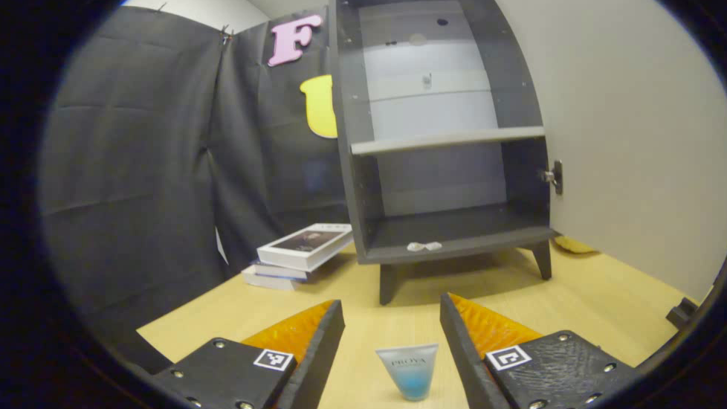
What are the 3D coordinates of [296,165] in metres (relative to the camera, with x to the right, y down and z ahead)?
(-0.278, -0.175, 0.930)

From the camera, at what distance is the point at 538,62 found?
0.796 ft

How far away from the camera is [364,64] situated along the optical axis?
1.932 feet

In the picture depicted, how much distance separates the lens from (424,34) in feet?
1.799

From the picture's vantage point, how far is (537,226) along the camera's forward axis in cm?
35.1

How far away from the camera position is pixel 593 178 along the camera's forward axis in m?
0.194

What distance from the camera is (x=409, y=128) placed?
622 mm

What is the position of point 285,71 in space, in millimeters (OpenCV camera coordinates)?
(-374, -665, 877)

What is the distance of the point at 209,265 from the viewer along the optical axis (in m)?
0.852

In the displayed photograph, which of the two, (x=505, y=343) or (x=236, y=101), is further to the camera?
(x=236, y=101)

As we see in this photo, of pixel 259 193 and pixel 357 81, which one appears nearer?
pixel 357 81

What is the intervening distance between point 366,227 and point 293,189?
1.987 ft

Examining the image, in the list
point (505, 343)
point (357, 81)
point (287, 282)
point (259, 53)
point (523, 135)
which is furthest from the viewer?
point (259, 53)

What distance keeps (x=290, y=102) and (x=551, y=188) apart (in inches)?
38.53

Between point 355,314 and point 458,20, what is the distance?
0.990m

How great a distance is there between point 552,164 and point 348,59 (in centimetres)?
45.3

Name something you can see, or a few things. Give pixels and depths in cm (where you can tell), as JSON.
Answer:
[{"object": "small white scrap", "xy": [430, 247], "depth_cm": 39.8}, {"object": "dark cabinet", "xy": [436, 130]}, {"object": "wooden table", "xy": [584, 300]}, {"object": "white-and-blue tube", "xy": [409, 372]}]

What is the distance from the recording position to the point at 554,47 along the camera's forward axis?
0.600ft
